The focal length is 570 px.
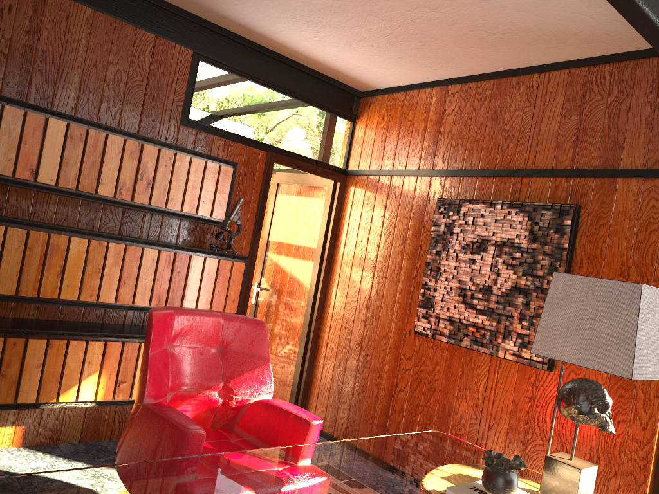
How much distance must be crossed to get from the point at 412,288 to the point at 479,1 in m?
1.78

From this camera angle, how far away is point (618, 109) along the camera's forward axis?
290 cm

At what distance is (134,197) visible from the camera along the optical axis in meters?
2.99

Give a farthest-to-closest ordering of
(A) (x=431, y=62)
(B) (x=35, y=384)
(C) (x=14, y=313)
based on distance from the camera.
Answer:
(A) (x=431, y=62)
(C) (x=14, y=313)
(B) (x=35, y=384)

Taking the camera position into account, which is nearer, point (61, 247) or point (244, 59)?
point (61, 247)

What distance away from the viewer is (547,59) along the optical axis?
10.4 ft

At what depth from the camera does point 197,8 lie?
3313mm

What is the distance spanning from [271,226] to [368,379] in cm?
155

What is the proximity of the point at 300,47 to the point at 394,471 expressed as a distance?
8.96ft

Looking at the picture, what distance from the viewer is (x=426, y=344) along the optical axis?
141 inches

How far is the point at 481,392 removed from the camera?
10.6 ft

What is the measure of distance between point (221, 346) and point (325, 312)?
5.99 feet

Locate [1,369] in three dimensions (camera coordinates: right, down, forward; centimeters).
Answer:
(-153, 57, 266)

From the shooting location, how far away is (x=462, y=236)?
11.2 feet

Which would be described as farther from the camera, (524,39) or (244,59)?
(244,59)

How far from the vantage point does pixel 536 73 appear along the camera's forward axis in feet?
10.7

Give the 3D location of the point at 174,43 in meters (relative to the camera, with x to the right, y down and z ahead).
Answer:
(-0.92, -1.20, 3.38)

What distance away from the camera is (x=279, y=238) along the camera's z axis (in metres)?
4.67

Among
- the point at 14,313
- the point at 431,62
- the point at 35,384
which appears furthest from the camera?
the point at 431,62

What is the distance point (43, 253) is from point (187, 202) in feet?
2.59

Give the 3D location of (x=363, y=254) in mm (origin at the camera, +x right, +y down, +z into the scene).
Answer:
(243, 53, 4109)

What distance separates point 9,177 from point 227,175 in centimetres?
113

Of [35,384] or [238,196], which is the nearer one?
[35,384]
